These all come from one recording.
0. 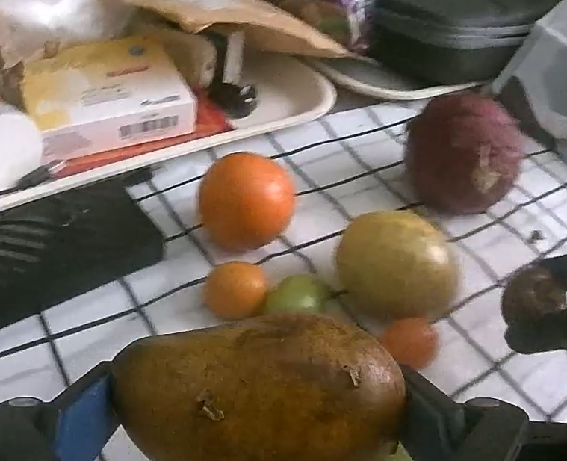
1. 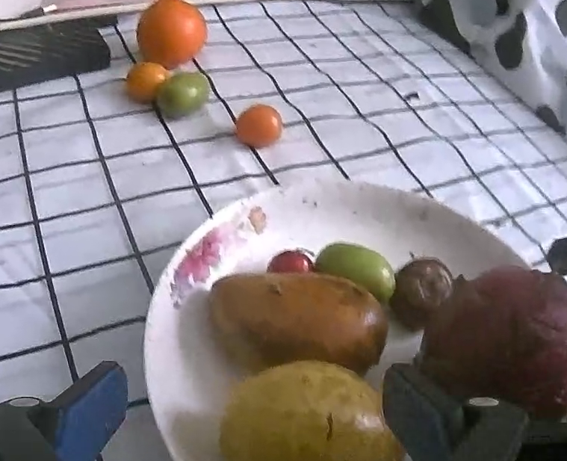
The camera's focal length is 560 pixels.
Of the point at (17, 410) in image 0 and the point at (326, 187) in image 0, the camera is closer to the point at (17, 410) in image 0.
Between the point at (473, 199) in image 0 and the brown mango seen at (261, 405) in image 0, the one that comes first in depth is the brown mango seen at (261, 405) in image 0.
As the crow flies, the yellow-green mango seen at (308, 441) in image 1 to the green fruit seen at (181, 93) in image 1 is 251 millimetres.
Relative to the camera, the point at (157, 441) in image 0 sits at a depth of 124 millimetres.
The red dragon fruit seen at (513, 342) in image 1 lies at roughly 186 millimetres from the camera.
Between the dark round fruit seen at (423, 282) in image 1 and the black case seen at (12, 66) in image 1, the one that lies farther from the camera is the black case.
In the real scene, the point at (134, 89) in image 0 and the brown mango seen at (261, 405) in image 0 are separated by 291 millimetres, point to point.
